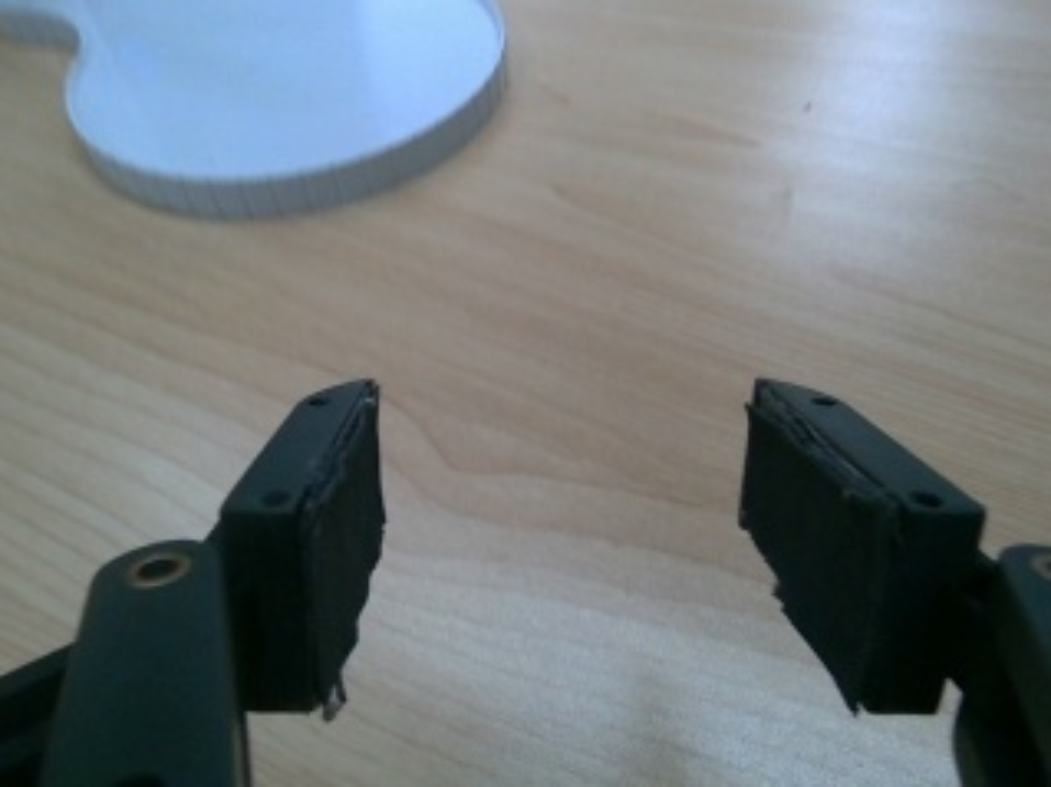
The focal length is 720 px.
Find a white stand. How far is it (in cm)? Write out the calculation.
Position in the image: (284, 97)
Endpoints: (67, 107), (495, 107)
Size in pixels = 495 − 67 = 428 px
Real size ≈ 15.7 cm
Depth = focal length × real size ÷ size in pixels = 720 × 15.7 ÷ 428 = 26.4 cm
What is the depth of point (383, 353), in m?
0.202
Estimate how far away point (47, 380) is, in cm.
20.2
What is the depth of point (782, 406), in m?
0.093
